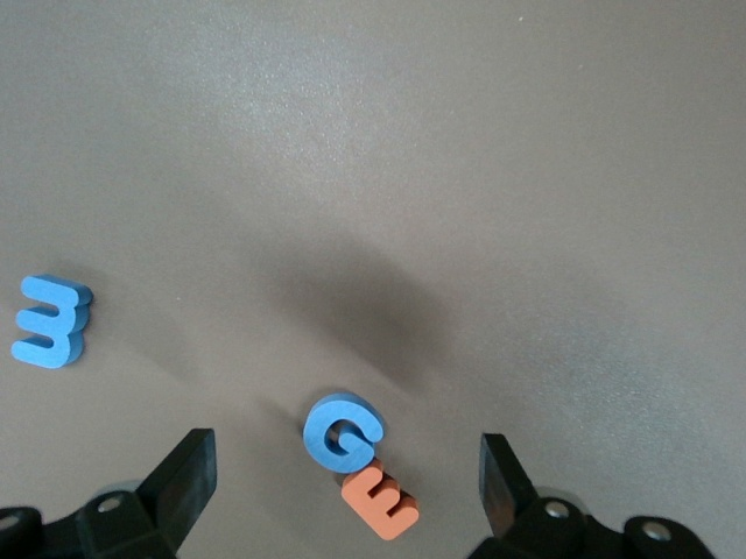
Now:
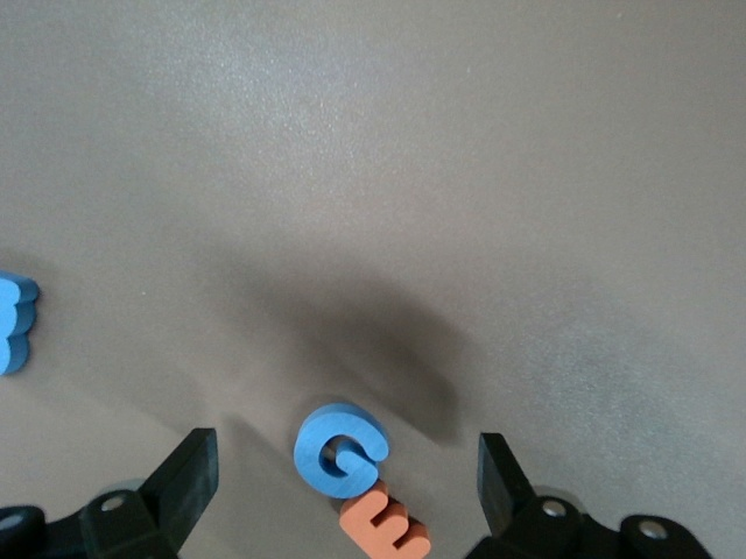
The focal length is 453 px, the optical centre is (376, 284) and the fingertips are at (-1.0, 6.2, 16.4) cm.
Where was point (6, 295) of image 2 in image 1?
[67, 299]
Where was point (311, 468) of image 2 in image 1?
[318, 447]
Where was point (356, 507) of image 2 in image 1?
[355, 480]
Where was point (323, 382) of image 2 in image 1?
[328, 375]
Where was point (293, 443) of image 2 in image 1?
[302, 425]
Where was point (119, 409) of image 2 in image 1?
[157, 395]
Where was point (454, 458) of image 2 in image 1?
[440, 440]
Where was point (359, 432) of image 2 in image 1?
[358, 417]
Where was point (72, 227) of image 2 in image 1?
[120, 241]
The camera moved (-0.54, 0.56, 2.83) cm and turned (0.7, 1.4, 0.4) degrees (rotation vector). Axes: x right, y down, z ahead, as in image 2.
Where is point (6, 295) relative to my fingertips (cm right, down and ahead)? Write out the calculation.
Match in image 1: (67, 299)
Lens distortion: small
With the camera's turn undone = (67, 299) rotated by (-0.7, -1.4, -0.4) degrees = (50, 307)
Disparity in x = 50 - 6 = 44 px
Pixels from centre = 50 - 376 = -326 px
Depth = (focal length * move right - pixels from centre * move ahead) / disparity = (453 * (-0.54) - (-326) * 2.83) / 44 = (-244.62 - (-922.58)) / 44 = 677.96 / 44 = 15.4 cm
Right of the camera = (x - centre x) * depth / focal length = (6 - 376) * 15.4 / 453 = -12.6 cm
Down from the camera = (y - centre y) * depth / focal length = (295 - 284) * 15.4 / 453 = 0.4 cm
From the fingertips = (right, down, depth) - fingertips = (-12.6, 0.4, 15.4) - (-1.0, 6.2, 16.4) = (-11.6, -5.8, -1.0) cm
Between the fingers? no
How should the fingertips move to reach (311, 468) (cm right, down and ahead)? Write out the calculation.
Match in image 1: (318, 447)
Lens distortion: small
With the camera's turn undone = (318, 447) rotated by (-0.7, -1.4, -0.4) degrees = (308, 454)
Disparity in y = 454 - 468 = -14 px
Pixels from centre = 454 - 284 = 170 px
Depth = (focal length * move down - pixels from centre * move ahead) / disparity = (453 * 0.56 - 170 * 2.83) / (-14) = (253.68 - 481.1) / (-14) = -227.42 / (-14) = 16.2 cm
Right of the camera = (x - centre x) * depth / focal length = (311 - 376) * 16.2 / 453 = -2.3 cm
Down from the camera = (y - centre y) * depth / focal length = (468 - 284) * 16.2 / 453 = 6.6 cm
From the fingertips = (right, down, depth) - fingertips = (-2.3, 6.6, 16.2) - (-1.0, 6.2, 16.4) = (-1.3, 0.4, -0.2) cm
Between the fingers? yes
